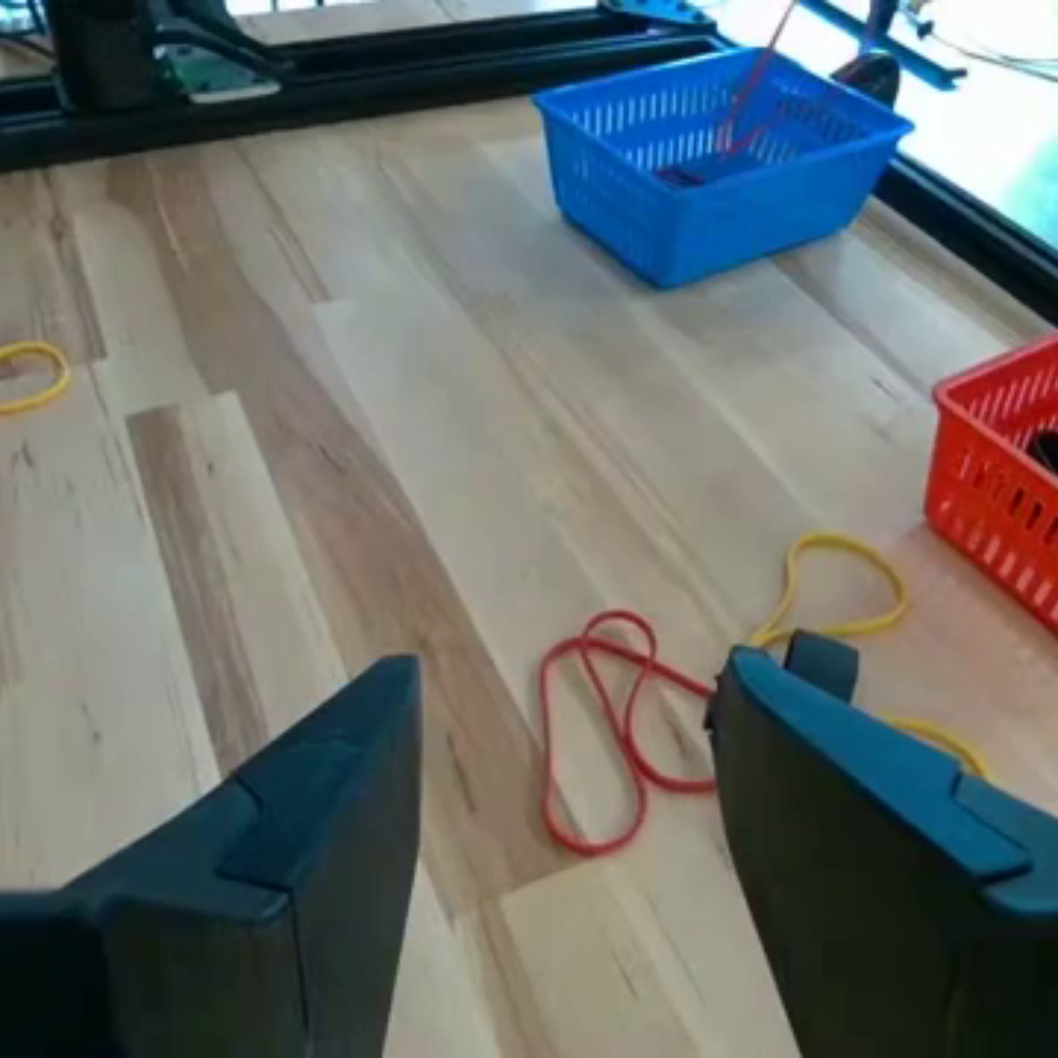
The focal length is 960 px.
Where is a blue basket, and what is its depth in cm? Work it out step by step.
Pixel: (630, 121)
Edge pixels: (560, 200), (906, 121)
Size in the image = sqrt((906 - 560)^2 + (200 - 121)^2) = 355 px
Actual size: about 16.9 cm
Distance = focal length * actual size / size in the image = 960 * 16.9 / 355 = 45.7 cm
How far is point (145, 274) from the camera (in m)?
0.440
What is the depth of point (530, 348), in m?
0.413
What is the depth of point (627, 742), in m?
0.282
